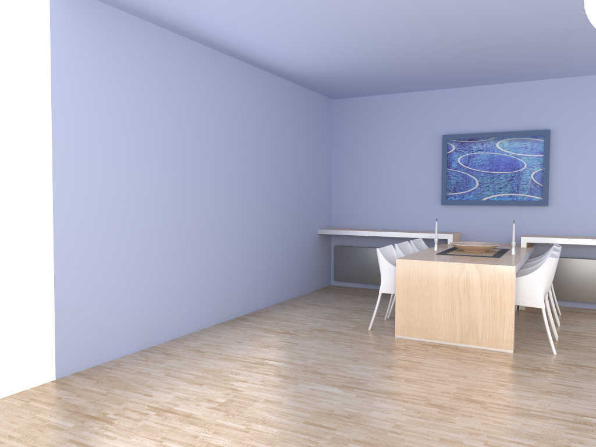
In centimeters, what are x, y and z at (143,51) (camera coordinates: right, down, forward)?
(-125, -140, 419)

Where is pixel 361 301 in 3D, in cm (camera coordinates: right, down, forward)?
(78, 96, 635)

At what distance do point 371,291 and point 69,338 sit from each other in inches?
170

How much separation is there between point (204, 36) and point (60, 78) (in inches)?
59.2

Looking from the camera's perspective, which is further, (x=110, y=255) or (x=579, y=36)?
(x=579, y=36)

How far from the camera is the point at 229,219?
5293mm

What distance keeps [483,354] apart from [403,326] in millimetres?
750

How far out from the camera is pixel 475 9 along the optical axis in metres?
3.91

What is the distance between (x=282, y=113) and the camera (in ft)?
20.3

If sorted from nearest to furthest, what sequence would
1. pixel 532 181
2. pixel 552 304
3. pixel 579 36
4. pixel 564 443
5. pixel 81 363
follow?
pixel 564 443 < pixel 81 363 < pixel 579 36 < pixel 552 304 < pixel 532 181

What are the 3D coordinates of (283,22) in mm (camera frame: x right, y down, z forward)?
(-117, -1645, 4233)

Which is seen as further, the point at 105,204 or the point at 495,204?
the point at 495,204

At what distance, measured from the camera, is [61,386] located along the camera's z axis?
342cm

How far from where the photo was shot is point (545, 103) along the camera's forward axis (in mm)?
6157

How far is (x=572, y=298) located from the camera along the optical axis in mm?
6032

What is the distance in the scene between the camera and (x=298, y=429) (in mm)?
2810

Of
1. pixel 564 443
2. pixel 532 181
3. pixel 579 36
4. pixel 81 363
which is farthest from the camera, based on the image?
pixel 532 181

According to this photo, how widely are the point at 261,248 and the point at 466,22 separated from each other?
310 cm

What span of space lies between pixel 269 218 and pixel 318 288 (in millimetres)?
1657

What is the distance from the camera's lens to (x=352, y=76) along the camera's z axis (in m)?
6.06

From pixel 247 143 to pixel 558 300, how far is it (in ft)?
13.5

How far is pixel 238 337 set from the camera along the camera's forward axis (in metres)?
4.66

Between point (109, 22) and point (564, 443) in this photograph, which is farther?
point (109, 22)
